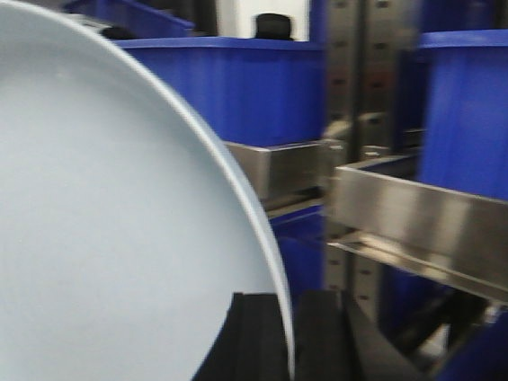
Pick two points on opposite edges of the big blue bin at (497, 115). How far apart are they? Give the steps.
Real span ≈ 15.4 cm
Edge pixels: (497, 31), (497, 197)
Apparent span = 197 − 31 = 166 px
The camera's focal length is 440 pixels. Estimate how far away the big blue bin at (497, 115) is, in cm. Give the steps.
Depth = focal length × real span ÷ apparent span = 440 × 15.4 ÷ 166 = 40.8 cm
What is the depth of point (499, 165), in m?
0.433
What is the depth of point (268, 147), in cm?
67.1
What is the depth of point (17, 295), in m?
0.165
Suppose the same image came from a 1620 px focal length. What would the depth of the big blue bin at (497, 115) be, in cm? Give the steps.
Depth = focal length × real span ÷ apparent span = 1620 × 15.4 ÷ 166 = 150.3 cm
